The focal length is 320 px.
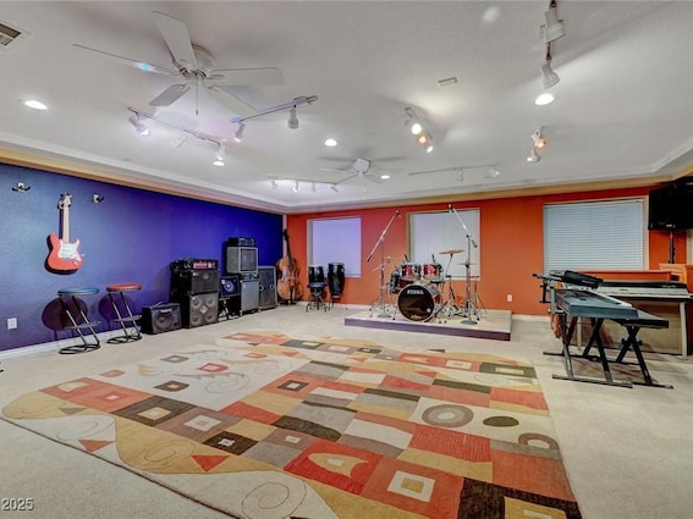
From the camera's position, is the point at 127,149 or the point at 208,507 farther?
the point at 127,149

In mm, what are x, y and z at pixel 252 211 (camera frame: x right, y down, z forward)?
(-2242, -1142, 7682)

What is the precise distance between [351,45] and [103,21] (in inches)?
56.8

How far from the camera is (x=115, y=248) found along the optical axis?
16.7 ft

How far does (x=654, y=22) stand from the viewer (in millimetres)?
1761

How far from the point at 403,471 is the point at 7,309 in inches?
200

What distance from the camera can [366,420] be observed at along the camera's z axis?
88.6 inches

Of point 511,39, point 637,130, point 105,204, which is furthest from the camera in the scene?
point 105,204

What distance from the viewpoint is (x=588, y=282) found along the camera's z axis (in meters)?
3.08

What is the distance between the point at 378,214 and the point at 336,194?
3.81 feet

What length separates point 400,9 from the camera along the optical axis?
173 cm

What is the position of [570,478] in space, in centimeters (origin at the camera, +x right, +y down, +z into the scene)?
(116, 114, 161)

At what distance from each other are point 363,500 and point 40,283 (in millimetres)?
5054

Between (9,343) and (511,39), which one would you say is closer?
(511,39)

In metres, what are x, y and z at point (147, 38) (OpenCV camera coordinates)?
(-1.24, -1.38, 2.02)

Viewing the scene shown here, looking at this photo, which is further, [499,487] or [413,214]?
[413,214]

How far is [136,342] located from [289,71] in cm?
432

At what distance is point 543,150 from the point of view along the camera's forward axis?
3976 mm

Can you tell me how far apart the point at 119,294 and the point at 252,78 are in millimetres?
4585

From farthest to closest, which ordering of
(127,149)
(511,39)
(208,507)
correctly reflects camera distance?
(127,149), (511,39), (208,507)

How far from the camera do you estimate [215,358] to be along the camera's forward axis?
3.76 meters

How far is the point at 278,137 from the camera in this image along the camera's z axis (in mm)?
3574

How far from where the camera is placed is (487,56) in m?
2.10
